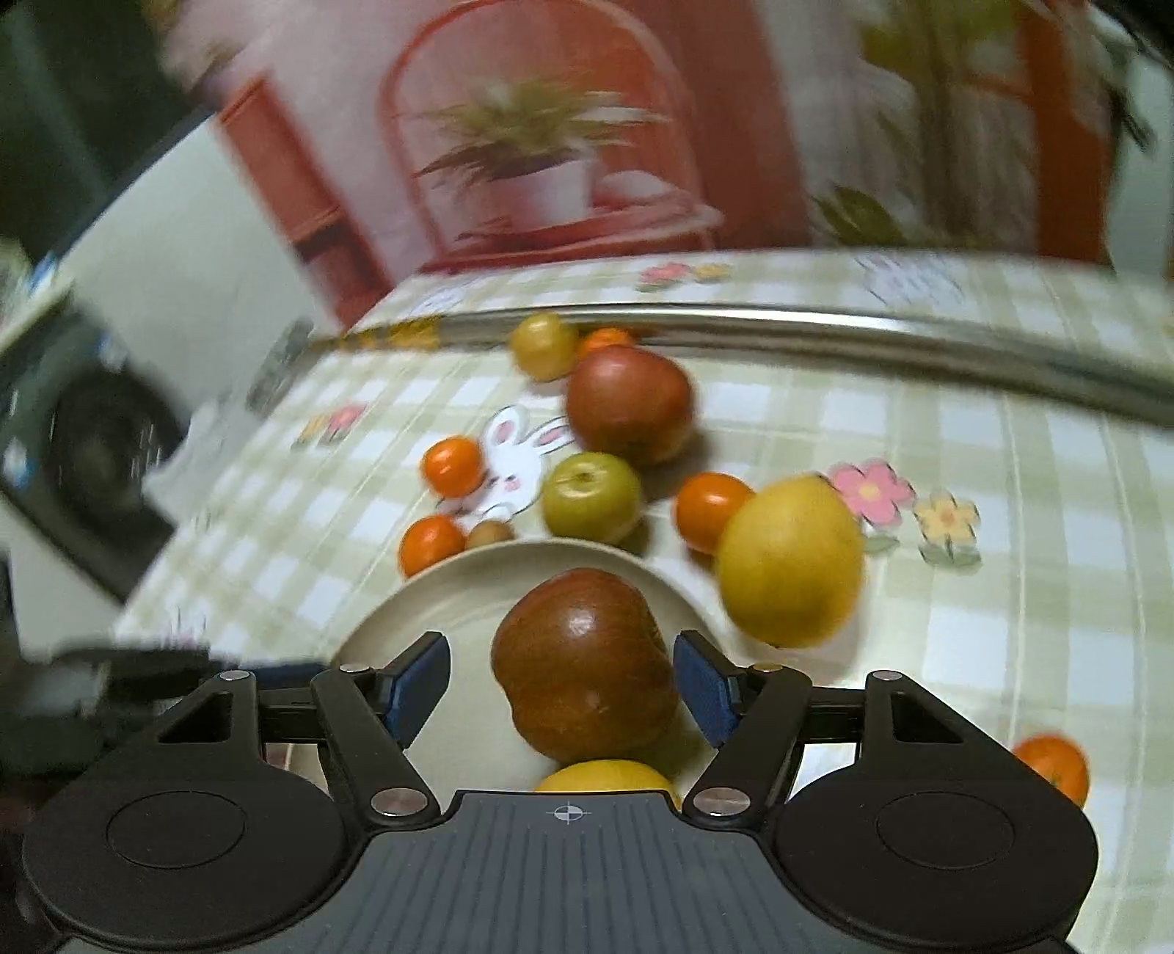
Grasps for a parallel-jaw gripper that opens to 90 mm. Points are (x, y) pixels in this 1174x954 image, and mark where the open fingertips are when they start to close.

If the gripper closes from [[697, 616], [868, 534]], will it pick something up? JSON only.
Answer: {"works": true}

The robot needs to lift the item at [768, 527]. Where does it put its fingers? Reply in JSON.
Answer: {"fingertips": [[692, 585], [891, 576]]}

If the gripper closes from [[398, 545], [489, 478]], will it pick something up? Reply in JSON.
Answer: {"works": false, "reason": "finger_hits_object"}

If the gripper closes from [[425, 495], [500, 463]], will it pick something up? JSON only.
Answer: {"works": true}

